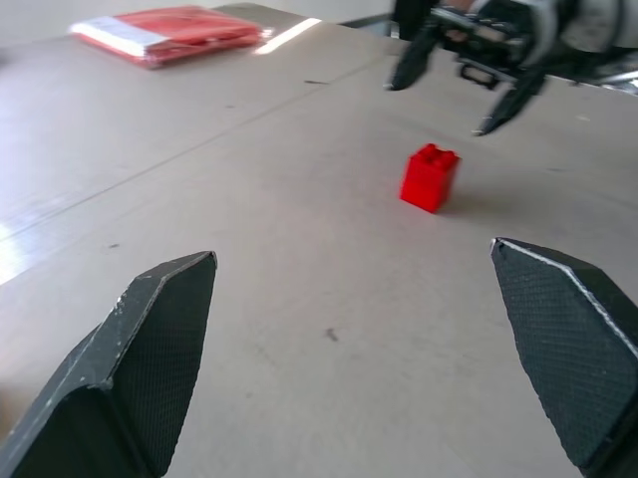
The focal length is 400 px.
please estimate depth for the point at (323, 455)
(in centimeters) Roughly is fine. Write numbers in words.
Sixteen centimetres.
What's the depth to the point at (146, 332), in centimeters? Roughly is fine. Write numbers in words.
Seven centimetres.
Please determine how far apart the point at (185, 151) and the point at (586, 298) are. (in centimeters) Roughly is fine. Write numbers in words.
Thirty-five centimetres.
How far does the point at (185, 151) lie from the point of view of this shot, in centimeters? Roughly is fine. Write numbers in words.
Thirty-six centimetres.
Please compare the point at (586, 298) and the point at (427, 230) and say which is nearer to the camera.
The point at (586, 298).
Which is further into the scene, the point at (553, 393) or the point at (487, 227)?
The point at (487, 227).
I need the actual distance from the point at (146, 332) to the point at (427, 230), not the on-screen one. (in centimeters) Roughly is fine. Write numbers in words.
Twenty-five centimetres.
